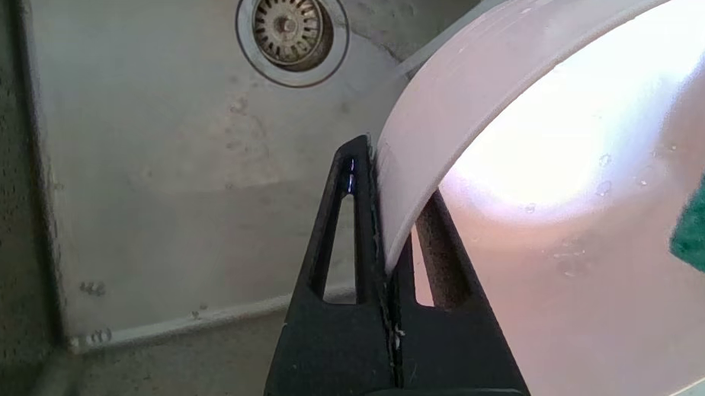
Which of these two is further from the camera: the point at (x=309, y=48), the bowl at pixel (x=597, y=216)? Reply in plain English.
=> The point at (x=309, y=48) is further.
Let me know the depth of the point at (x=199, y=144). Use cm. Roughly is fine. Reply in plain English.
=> Depth: 46cm.
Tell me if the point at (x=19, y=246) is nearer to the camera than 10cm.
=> No
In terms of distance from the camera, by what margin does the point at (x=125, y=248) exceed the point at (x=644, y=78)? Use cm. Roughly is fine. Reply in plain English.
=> It's 28cm farther away.
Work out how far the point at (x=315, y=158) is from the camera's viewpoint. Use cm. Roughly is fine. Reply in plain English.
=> 51cm, roughly.
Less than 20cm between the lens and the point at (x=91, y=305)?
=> No
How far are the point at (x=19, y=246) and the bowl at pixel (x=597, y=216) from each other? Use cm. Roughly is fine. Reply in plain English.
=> 35cm
